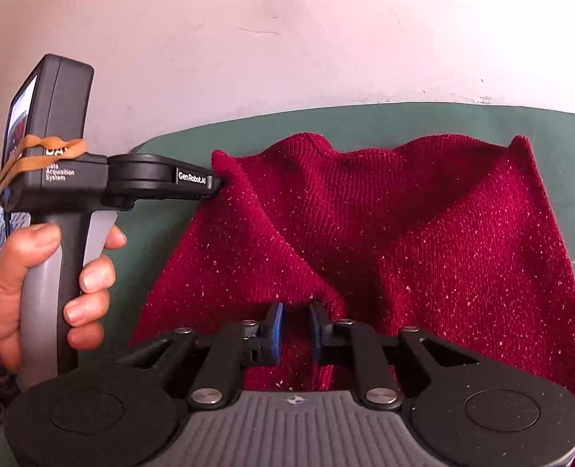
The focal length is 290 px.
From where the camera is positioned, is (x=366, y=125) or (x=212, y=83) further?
(x=212, y=83)

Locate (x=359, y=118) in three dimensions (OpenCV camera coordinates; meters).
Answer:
(0.086, -0.139, 0.334)

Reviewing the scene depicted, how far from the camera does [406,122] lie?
0.309 m

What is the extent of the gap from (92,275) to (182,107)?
1.258ft

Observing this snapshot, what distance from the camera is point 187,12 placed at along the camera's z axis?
12.66 inches

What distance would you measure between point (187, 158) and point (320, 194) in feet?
0.746

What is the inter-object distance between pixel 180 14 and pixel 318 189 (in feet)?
1.160

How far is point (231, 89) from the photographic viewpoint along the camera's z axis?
0.405 m

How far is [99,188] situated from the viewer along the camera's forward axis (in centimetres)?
13.3

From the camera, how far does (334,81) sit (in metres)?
0.366

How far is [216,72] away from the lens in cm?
38.7

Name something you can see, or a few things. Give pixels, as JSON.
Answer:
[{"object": "red sweater", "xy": [413, 233]}]

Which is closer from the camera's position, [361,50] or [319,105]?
[361,50]

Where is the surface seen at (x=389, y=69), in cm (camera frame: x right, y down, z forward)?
(13.2, -21.7, 33.3)

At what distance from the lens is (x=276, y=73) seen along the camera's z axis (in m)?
0.375

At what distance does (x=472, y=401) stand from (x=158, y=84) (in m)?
0.528

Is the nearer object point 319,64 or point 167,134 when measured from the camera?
point 319,64

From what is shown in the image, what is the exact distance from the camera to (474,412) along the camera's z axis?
44 mm
